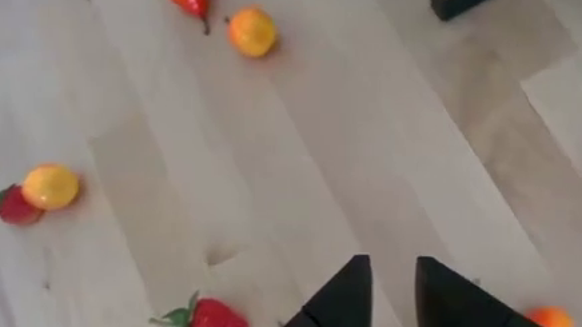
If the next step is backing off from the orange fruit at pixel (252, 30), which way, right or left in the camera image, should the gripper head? Right
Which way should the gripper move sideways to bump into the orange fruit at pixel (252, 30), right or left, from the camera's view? Left
